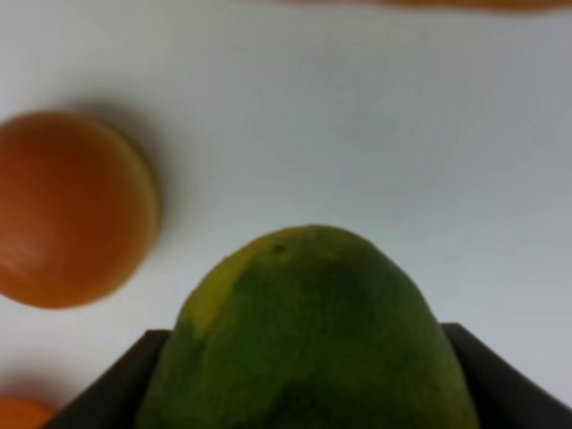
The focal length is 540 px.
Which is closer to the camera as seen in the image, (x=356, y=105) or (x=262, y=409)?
(x=262, y=409)

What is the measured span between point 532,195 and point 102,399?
0.17 m

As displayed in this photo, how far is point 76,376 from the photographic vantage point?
237mm

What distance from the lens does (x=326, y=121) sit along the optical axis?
0.657 ft

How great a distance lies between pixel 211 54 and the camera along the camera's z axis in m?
0.20

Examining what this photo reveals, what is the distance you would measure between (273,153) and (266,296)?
12.3cm

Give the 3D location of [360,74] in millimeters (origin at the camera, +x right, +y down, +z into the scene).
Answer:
(27, -52, 195)

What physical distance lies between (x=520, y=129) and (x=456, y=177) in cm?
2.8

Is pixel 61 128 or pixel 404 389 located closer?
pixel 404 389

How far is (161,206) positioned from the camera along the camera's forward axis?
0.693 feet

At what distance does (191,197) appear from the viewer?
0.21 metres

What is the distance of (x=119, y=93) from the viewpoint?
203 mm

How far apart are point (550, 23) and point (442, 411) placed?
0.514 feet

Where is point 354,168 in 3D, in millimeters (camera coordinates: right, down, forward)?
(26, -19, 204)

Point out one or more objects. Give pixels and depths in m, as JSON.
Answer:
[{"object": "peach", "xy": [71, 210], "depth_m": 0.166}, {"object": "fruit", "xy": [307, 340], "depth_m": 0.082}]

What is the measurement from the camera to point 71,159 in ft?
0.56

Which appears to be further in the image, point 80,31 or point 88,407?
point 80,31

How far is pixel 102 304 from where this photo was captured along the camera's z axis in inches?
8.93
